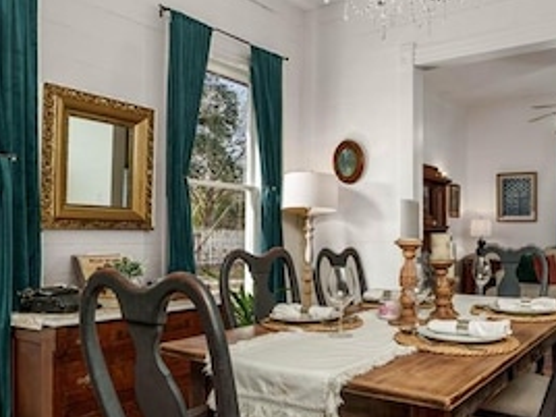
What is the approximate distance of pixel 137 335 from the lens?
109cm

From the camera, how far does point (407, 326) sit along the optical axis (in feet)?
6.60

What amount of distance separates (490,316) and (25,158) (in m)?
2.41

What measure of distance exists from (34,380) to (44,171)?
3.55 ft

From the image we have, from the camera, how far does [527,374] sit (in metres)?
2.30

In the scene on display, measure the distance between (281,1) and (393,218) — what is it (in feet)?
6.84

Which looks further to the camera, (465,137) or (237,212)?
(465,137)

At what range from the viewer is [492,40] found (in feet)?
12.9

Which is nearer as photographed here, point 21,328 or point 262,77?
point 21,328

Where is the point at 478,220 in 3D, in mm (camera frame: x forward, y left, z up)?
(7430, -2831, -179)

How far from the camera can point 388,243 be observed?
449cm

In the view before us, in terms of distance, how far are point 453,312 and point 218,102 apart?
277cm

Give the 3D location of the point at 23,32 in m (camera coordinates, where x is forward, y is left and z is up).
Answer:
(3.04, 1.25, 0.89)

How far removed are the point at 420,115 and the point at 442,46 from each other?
57cm

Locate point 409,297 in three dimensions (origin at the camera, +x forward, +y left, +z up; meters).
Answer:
(2.11, -0.53, -0.35)

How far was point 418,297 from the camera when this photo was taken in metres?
2.29

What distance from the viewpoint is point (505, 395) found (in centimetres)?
204

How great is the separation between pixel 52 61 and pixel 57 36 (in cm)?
14

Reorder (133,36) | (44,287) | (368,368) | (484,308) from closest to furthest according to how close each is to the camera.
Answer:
(368,368) < (484,308) < (44,287) < (133,36)

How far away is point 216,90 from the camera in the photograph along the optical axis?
433 centimetres

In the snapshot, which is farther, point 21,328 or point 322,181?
point 322,181

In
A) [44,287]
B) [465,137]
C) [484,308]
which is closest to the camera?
[484,308]

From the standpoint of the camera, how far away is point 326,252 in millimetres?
2963
